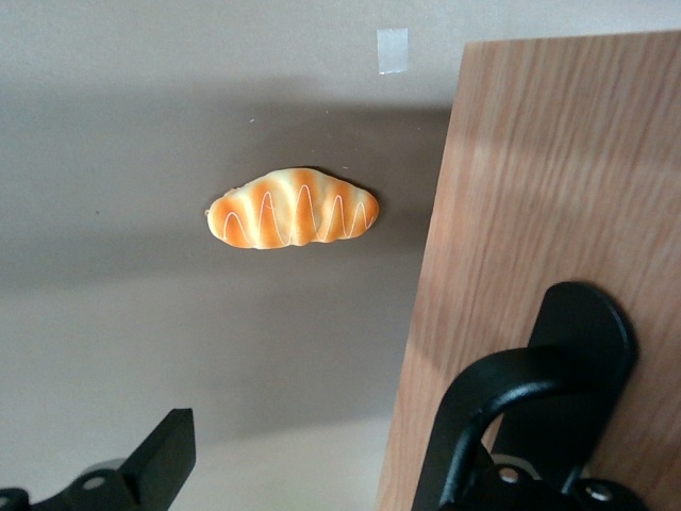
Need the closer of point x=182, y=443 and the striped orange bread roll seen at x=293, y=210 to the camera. point x=182, y=443
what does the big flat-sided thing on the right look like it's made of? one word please wood
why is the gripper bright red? the gripper isn't red, the parts of it you can see are black.
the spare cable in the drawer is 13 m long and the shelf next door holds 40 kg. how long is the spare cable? the spare cable is 13 m long.
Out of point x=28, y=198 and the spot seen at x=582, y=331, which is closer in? the spot seen at x=582, y=331
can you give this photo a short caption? bread roll on a pale surface
